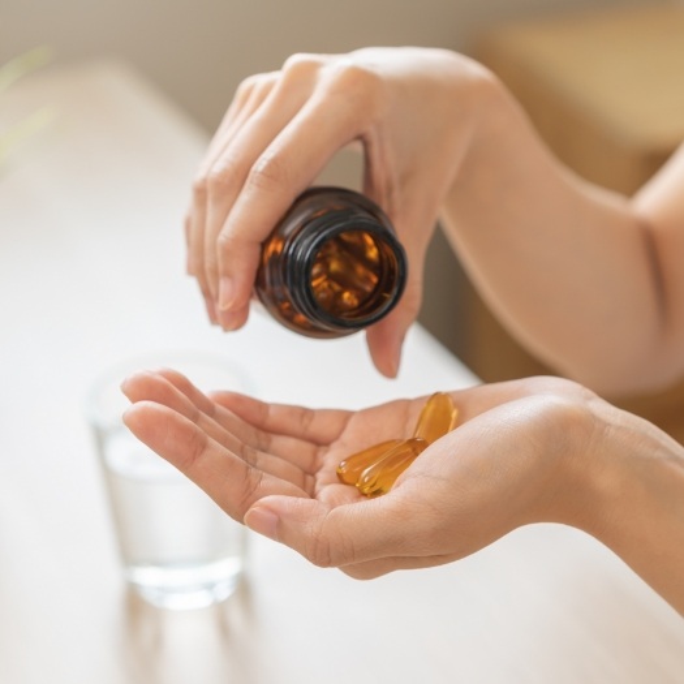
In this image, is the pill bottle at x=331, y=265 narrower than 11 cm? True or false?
True
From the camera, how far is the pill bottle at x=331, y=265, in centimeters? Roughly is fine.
71 cm
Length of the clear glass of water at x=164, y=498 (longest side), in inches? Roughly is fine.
4 in
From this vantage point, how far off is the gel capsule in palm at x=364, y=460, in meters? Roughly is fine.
0.66 m
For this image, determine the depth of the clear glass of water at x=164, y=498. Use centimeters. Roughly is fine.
67 cm
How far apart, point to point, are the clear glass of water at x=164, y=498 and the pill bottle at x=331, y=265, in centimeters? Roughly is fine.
11 cm
